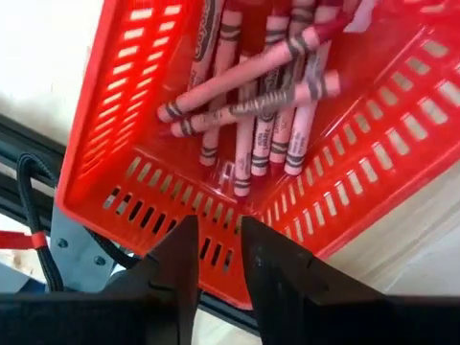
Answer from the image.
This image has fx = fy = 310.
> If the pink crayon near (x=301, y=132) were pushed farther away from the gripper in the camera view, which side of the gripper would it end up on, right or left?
right
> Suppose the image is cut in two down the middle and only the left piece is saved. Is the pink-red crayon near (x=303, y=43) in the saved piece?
no
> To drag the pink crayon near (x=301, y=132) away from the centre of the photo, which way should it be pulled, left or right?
right
